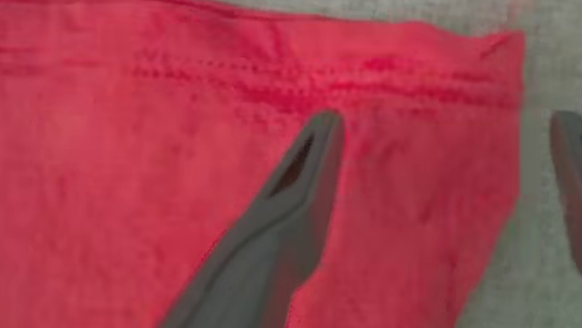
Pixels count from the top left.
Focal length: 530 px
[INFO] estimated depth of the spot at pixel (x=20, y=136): 17 centimeters
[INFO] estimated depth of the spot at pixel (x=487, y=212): 13 centimeters
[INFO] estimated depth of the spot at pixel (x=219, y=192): 16 centimeters
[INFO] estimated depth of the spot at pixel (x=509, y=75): 13 centimeters
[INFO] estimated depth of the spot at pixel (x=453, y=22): 14 centimeters
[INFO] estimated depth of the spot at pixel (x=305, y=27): 15 centimeters
